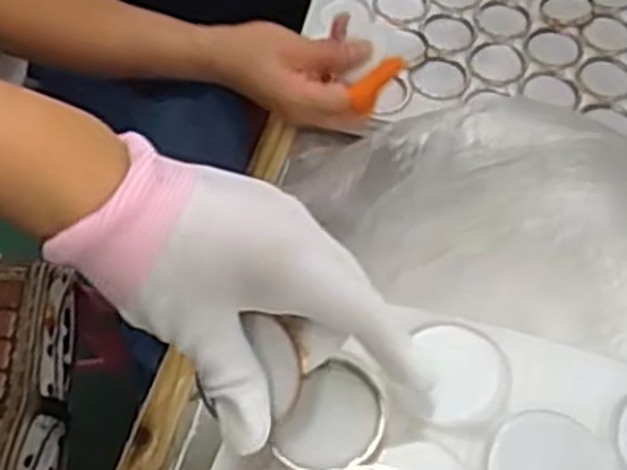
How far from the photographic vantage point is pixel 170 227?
326mm

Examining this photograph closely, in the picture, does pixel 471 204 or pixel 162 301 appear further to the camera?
pixel 471 204

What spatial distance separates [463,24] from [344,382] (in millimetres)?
527

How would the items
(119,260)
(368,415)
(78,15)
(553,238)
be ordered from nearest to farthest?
(119,260)
(368,415)
(553,238)
(78,15)

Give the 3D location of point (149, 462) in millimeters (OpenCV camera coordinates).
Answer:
(-112, 154, 629)

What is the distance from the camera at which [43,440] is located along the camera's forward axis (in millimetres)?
875

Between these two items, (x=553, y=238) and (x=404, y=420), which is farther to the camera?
(x=553, y=238)

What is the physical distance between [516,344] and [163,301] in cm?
16.6

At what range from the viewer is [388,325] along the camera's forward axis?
0.350 metres

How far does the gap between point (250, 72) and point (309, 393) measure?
0.322 metres

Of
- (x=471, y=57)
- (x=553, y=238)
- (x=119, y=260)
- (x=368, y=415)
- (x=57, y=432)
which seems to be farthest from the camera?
(x=57, y=432)

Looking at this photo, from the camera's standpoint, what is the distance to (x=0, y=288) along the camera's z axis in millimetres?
927

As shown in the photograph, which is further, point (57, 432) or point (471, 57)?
point (57, 432)

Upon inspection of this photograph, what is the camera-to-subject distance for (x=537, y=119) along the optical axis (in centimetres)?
59.2

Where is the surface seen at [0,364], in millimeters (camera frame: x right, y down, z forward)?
(-305, 126, 892)

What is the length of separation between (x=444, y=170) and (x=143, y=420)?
272 mm

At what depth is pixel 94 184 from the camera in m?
0.331

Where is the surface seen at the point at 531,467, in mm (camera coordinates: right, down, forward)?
(86, 92, 368)

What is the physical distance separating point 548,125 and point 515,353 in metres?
0.226

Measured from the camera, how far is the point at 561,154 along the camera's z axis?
22.27 inches

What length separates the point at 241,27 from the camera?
638mm

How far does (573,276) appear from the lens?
50.0cm
